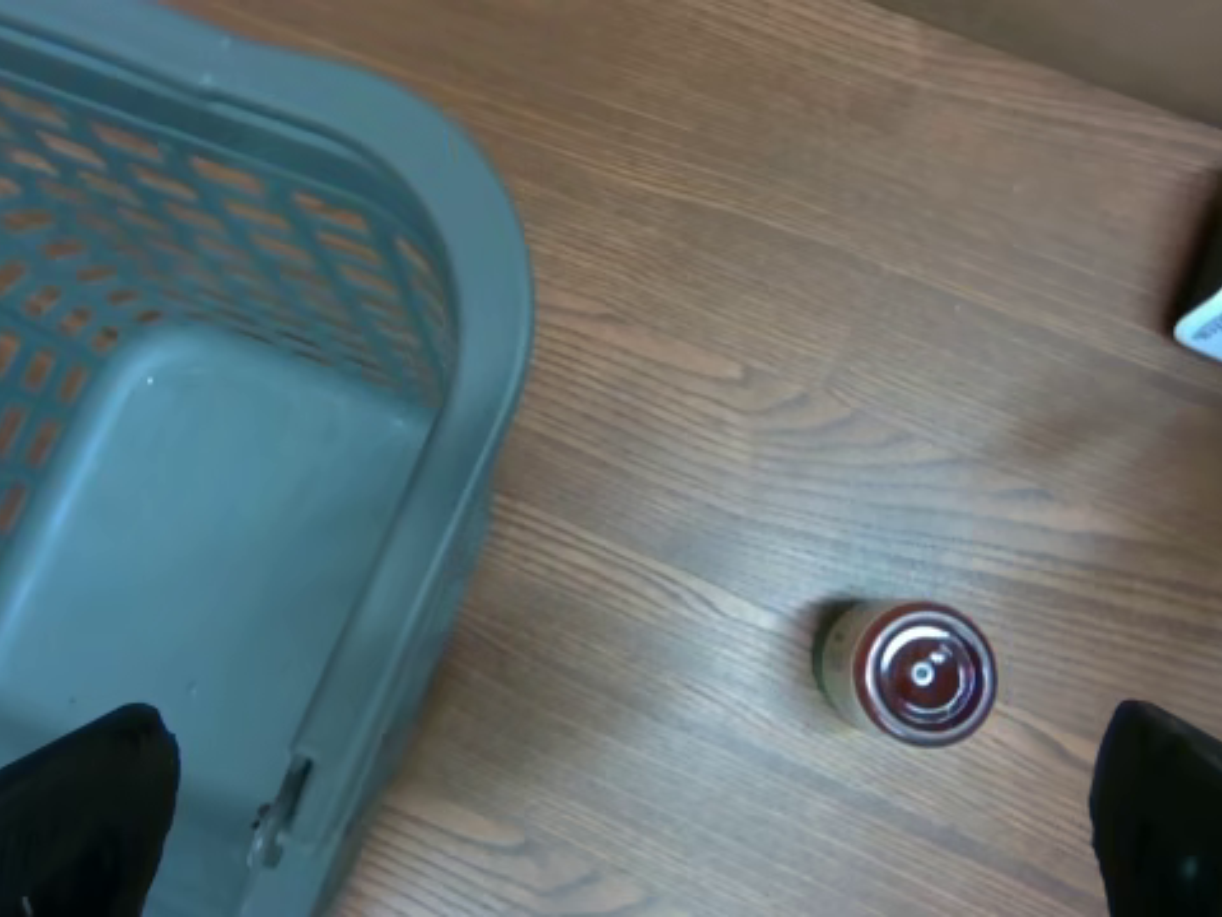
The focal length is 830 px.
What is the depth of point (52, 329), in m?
0.404
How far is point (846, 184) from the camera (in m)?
0.498
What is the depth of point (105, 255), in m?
0.375
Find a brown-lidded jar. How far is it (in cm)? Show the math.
Pixel: (902, 653)
Edge pixels: (905, 602), (905, 739)
Apparent size = 739 - 602 = 137 px
Physical size ~ 6.0 cm
Distance from the camera = focal length * physical size / apparent size = 830 * 6.0 / 137 = 36.4 cm
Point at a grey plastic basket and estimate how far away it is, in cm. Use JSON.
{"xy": [161, 289], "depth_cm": 41.1}
